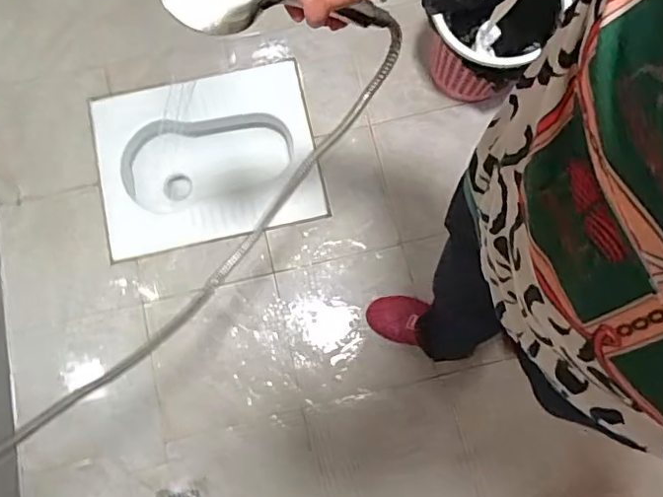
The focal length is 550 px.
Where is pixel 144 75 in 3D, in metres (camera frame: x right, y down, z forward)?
(-0.460, -0.426, 1.330)

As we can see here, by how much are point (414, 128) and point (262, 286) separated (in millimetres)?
528

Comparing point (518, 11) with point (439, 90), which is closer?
point (518, 11)

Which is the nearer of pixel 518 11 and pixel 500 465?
pixel 518 11

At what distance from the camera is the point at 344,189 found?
1.313m

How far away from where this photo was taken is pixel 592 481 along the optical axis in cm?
123.1

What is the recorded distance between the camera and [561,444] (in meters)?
1.246

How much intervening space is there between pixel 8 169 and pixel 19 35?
346mm

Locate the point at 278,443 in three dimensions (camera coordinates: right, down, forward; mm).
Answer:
(-118, 430, 1242)

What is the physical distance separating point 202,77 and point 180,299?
0.555 m

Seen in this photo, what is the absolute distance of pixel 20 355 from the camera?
3.984ft

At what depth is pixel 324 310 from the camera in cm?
127.9

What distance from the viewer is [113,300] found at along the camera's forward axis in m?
1.240

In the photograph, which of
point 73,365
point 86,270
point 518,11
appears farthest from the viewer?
point 86,270

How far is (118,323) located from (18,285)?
251 millimetres

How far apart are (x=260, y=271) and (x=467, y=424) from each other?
573mm

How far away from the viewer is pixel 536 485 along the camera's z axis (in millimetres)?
1235

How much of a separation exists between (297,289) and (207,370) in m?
0.273

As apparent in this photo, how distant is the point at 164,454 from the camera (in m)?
1.214

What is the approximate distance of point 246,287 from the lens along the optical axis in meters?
1.276

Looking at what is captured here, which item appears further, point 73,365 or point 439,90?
point 439,90

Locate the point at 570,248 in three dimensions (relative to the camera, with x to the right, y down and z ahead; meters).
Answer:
(0.130, 0.000, 0.307)

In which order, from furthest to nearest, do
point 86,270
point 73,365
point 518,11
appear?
point 86,270
point 73,365
point 518,11
